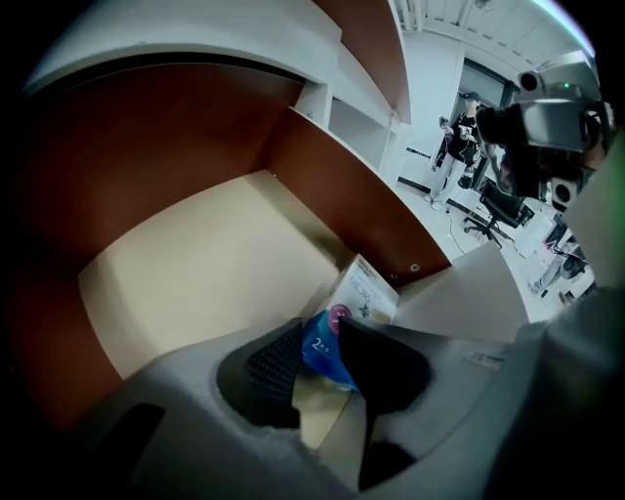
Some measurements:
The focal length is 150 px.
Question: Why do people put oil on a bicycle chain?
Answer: Oil reduces friction and helps prevent rust, so the chain runs smoothly and lasts longer.

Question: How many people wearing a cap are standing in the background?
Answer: There is one person standing there in a cap.

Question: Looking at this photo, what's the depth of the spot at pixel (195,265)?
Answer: 4.4 inches

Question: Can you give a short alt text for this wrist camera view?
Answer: A robot gripper with dark fingertips reaches a small printed box beside a compartment with reddish-brown walls and a pale base.

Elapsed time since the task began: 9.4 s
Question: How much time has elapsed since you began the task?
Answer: 9.4 seconds have elapsed since the task began.

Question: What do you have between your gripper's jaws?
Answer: A blue and white box

